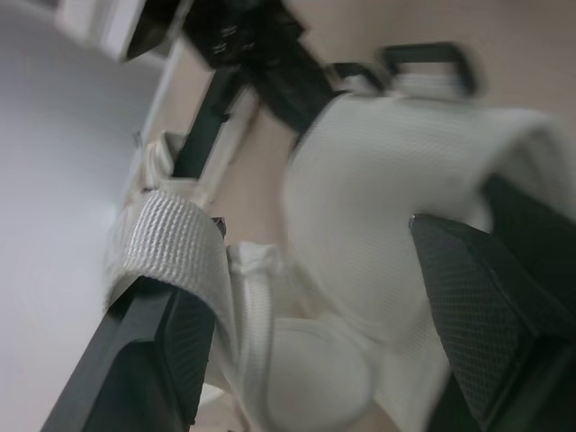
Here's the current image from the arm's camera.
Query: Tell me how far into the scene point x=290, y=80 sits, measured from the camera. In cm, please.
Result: About 20 centimetres
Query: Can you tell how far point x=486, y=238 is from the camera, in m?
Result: About 0.07 metres
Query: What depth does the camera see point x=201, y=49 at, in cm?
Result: About 19 centimetres
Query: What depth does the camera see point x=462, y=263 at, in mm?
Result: About 71 millimetres
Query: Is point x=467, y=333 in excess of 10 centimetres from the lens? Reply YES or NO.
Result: NO
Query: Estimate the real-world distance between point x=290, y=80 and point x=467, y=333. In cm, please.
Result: About 17 centimetres
